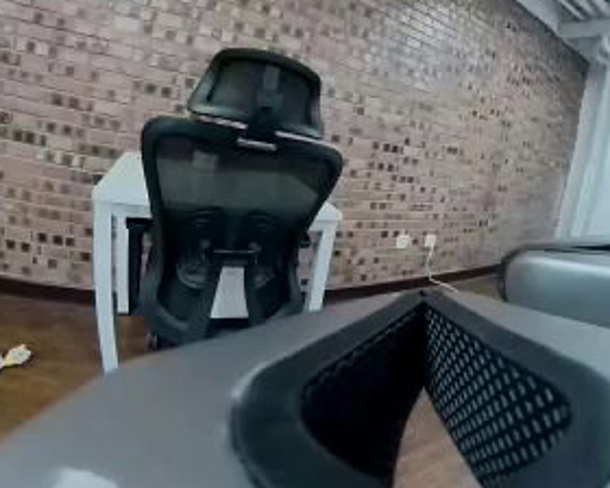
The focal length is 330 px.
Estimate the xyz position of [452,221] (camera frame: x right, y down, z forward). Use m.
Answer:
(1.069, -0.131, 2.297)

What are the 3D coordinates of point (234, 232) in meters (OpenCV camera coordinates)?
(-0.202, -0.031, 1.002)

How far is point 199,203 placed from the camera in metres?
0.918

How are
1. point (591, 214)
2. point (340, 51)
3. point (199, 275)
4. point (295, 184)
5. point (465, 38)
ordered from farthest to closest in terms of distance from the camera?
1. point (591, 214)
2. point (465, 38)
3. point (340, 51)
4. point (199, 275)
5. point (295, 184)

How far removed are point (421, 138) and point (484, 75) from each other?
757 millimetres

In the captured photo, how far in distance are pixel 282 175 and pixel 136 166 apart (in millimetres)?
728

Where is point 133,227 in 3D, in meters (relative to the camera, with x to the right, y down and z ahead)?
(-0.528, -0.029, 1.057)

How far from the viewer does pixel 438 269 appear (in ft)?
7.952

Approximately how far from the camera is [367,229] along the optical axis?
2038 mm

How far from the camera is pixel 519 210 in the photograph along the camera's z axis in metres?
2.606

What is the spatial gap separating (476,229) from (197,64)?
2.264 meters

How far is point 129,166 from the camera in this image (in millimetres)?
1267

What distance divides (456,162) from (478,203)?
0.473 metres

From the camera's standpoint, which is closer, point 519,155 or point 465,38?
point 465,38

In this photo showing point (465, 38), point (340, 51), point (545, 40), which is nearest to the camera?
point (340, 51)

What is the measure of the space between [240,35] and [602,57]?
323.3cm

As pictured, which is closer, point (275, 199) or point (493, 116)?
point (275, 199)

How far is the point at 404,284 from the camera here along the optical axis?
7.620 feet

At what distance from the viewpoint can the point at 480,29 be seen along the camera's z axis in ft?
5.671

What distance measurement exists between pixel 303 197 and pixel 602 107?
10.616 feet

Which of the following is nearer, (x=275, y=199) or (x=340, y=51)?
(x=275, y=199)

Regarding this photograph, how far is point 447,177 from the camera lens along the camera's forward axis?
2119 mm

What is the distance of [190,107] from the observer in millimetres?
749
